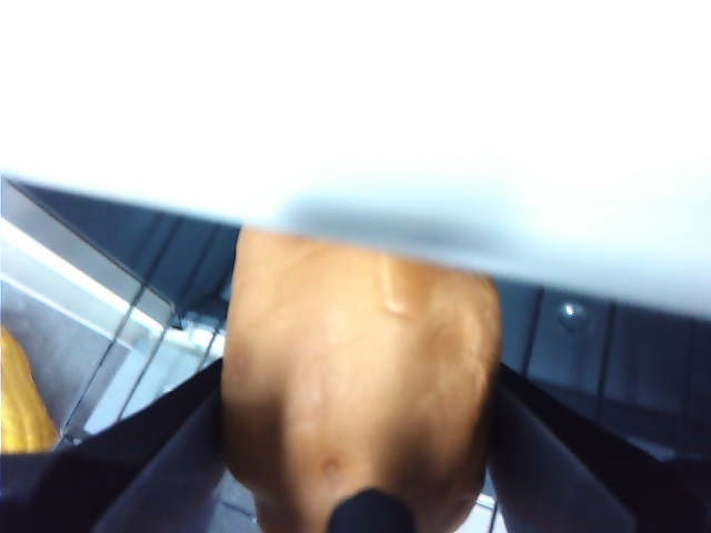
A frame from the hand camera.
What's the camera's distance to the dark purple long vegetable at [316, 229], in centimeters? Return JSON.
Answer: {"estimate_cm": null}
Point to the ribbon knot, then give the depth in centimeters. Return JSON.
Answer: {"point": null, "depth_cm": null}
What distance is there between the surface at [187, 339] and the surface at [376, 315], in centimeters? Return JSON.
Answer: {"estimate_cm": 17.6}
What's the distance to the surface at [369, 491] from the camera position, in centimeters? Return JSON.
Answer: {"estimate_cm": 7.9}
